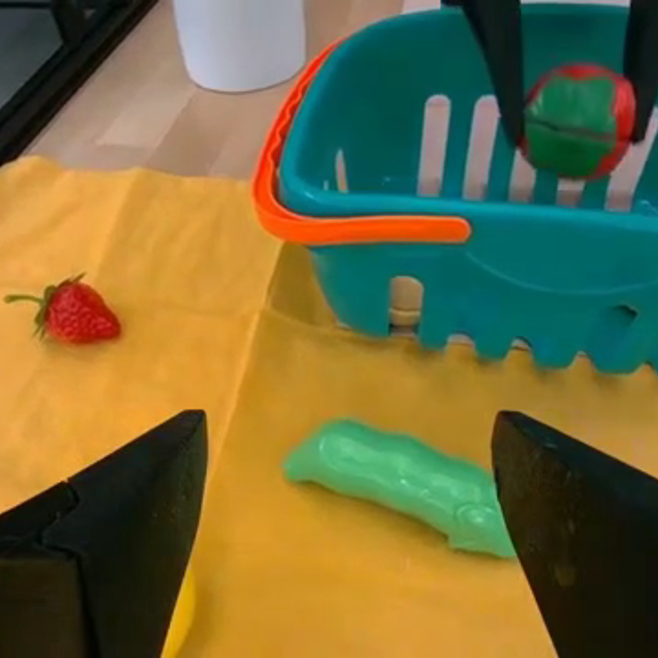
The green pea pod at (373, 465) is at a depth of 217 millimeters.
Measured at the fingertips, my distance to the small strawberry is 210 millimeters.
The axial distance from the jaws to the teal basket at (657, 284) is 88 millimeters.
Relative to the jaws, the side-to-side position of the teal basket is 105 millimeters to the right.
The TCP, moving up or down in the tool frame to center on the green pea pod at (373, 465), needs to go 64 millimeters down.
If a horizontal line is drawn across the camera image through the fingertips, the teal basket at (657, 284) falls above it.
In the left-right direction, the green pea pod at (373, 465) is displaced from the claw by 17 millimeters to the right.
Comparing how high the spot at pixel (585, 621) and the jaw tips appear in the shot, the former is lower.
